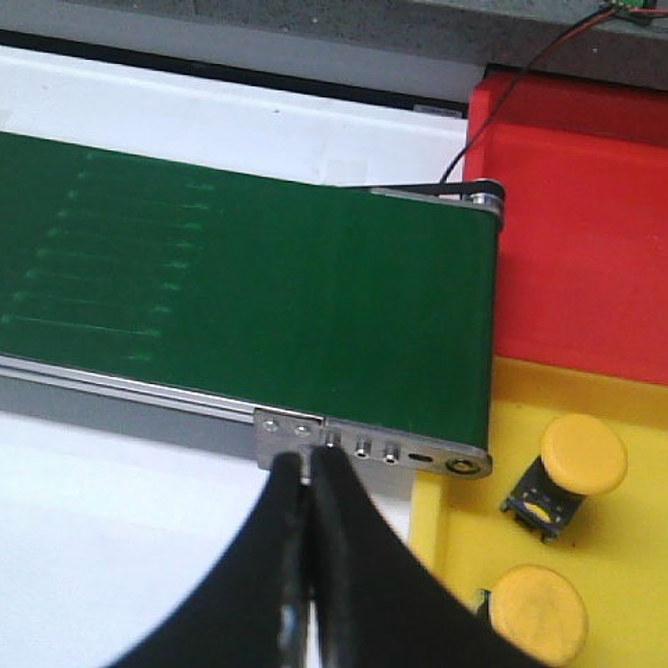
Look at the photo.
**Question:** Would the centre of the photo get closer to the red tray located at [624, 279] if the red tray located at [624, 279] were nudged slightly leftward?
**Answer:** Yes

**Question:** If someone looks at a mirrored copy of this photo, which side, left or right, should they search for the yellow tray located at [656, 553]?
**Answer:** Left

